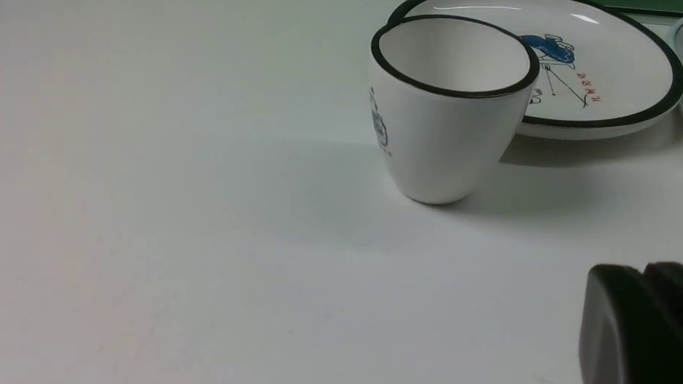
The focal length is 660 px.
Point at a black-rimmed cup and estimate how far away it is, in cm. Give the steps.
Location: (455, 68)
Opposite edges: (454, 16), (454, 201)
Apparent size = 201 - 16 = 185 px
Real size ≈ 9.1 cm
Distance from the camera = focal length · real size / apparent size = 660 · 9.1 / 185 = 32.5 cm
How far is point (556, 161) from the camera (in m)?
0.368
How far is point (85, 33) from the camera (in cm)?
44.4
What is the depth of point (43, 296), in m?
0.269
